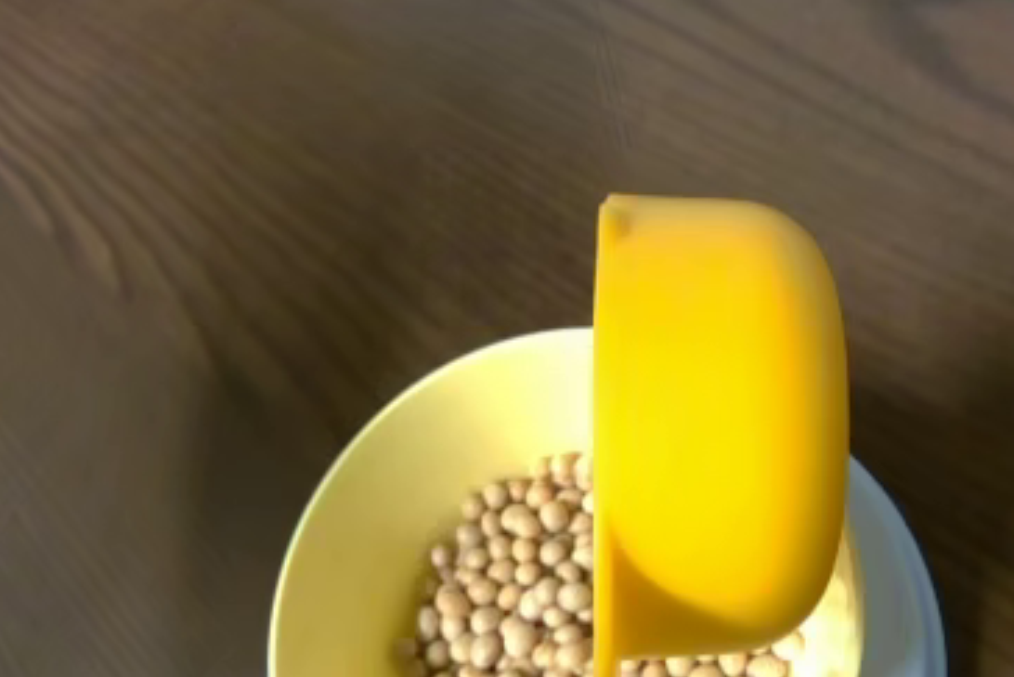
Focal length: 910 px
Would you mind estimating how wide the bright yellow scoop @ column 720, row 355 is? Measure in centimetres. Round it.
3 cm
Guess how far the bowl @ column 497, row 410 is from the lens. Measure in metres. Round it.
0.21 m
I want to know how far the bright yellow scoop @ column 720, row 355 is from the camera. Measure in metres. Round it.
0.10 m
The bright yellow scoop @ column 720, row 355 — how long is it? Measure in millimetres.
56 mm
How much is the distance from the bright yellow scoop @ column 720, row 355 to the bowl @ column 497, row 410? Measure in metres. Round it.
0.11 m
